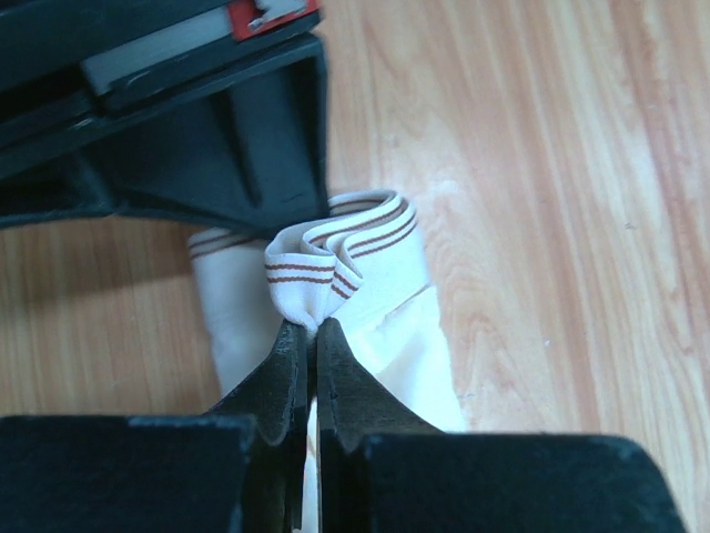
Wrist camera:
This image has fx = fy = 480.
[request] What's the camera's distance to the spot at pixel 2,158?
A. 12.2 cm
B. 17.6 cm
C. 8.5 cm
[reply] C.
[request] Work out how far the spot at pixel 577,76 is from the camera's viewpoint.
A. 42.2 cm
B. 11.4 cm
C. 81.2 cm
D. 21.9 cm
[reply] D.
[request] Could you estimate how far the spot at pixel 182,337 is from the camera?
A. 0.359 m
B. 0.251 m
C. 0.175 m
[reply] C.
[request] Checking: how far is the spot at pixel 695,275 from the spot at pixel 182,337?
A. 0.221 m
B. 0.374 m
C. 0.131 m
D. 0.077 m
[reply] A.
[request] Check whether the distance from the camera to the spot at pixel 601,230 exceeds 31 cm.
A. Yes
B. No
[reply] B.
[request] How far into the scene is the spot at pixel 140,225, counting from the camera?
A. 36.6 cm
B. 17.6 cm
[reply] B.
